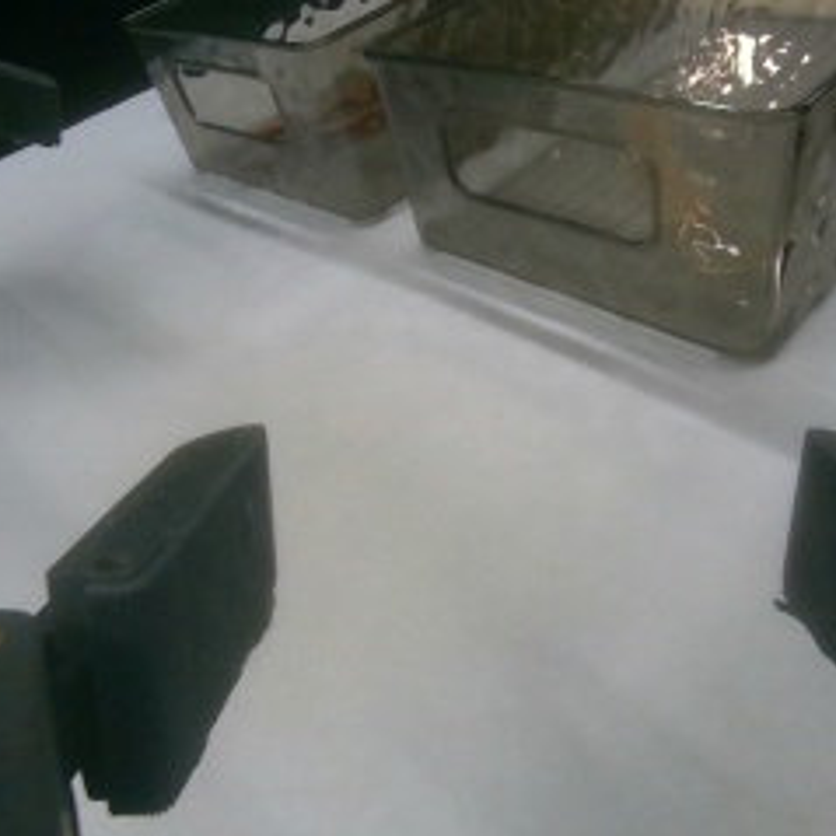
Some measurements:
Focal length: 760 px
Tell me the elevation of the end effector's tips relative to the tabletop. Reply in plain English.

To bring its tips level with the tabletop, the hand must descend 7.6 centimetres.

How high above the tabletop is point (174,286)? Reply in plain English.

Measured up from the tabletop, point (174,286) is at 0.0 centimetres.

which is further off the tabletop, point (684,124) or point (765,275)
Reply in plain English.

Of point (684,124) and point (765,275), point (684,124) is higher.

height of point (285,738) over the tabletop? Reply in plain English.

Relative to the tabletop, the height of point (285,738) is 0.0 centimetres.

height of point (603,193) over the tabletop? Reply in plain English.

Measured up from the tabletop, point (603,193) is at 3.9 centimetres.

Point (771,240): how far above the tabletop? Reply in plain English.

Measured up from the tabletop, point (771,240) is at 4.3 centimetres.

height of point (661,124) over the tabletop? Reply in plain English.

Relative to the tabletop, the height of point (661,124) is 7.2 centimetres.

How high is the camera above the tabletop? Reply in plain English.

The lens's height over the tabletop is 15.9 centimetres.

